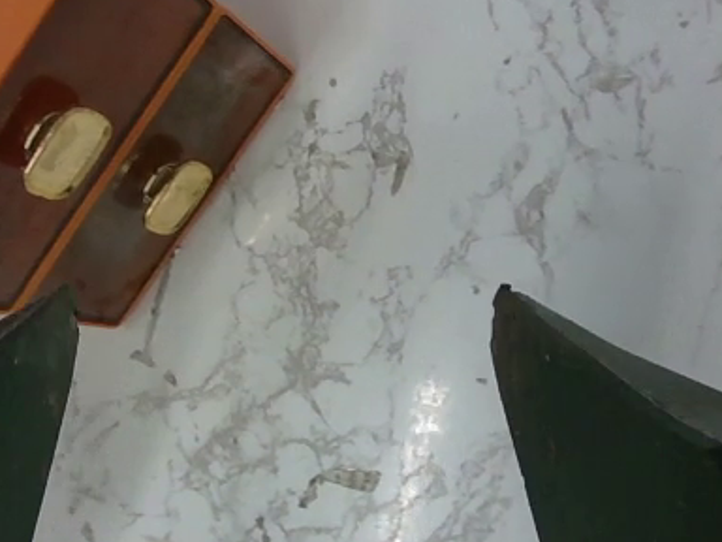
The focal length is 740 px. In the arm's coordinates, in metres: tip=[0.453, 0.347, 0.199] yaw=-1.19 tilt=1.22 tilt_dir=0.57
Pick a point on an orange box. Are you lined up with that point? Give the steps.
Orange box: pixel (0, 100)
Where the gripper would land if lowered vertically: (479, 376)
Gap right in the image ~ -0.129 m
Gap up in the image ~ 0.089 m
Image right, in the arm's axes = (cos(yaw), sin(yaw)) = (cos(-1.19), sin(-1.19)) = (0.372, -0.928)
Image up, in the arm's axes = (-sin(yaw), cos(yaw)) = (0.928, 0.372)
Move = gap right * image right + gap up * image up = -0.129 * (0.372, -0.928) + 0.089 * (0.928, 0.372) = (0.035, 0.153) m
Target = tip + move = (0.453, 0.347) + (0.035, 0.153) = (0.488, 0.500) m
Length of the move = sqrt(0.035**2 + 0.153**2) = 0.157 m
Lined up (within 0.02 m)? 0.157 >= 0.02, so no
